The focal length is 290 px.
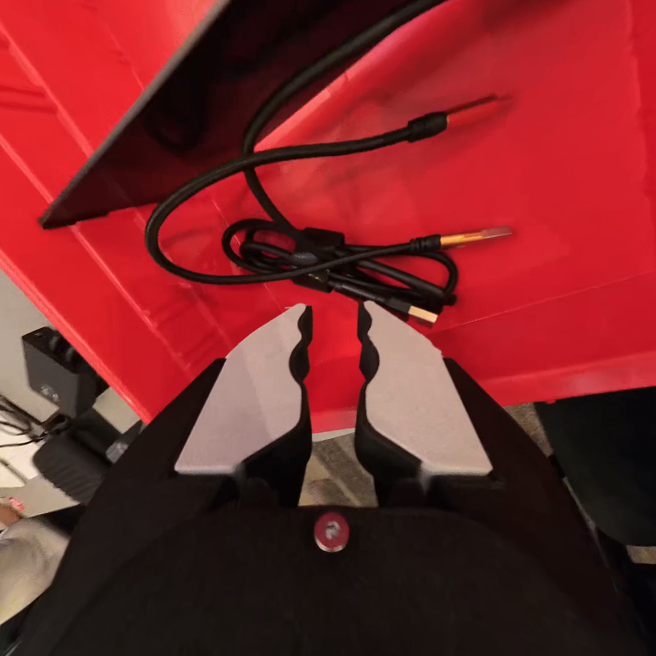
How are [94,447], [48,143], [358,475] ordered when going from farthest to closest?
1. [358,475]
2. [94,447]
3. [48,143]

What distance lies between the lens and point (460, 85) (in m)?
0.114

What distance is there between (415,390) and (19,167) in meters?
0.158

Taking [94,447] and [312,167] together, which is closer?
[312,167]

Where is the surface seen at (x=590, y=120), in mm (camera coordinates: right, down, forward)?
(98, -77, 106)

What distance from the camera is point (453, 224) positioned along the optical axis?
14.0 cm

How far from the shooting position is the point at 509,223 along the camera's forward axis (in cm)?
13.2

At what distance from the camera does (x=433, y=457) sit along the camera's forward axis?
0.208 ft

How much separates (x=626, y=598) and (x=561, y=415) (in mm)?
339

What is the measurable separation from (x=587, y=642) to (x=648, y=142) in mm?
151

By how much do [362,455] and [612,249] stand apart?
141 millimetres

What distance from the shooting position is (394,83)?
12.1 cm

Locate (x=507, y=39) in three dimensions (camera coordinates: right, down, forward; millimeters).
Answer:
(65, -104, 104)

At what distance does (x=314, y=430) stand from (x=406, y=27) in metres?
0.185

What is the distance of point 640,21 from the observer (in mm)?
90

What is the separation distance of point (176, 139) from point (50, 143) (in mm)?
65

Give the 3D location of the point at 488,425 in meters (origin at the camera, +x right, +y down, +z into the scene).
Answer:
(0.040, 0.024, 0.070)

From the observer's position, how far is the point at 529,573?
4.3cm

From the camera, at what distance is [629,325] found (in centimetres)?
11.0

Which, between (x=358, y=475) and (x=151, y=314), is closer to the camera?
(x=151, y=314)

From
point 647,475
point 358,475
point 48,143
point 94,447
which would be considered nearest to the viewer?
point 48,143

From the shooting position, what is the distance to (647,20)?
8.9 cm

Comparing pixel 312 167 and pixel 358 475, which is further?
pixel 358 475
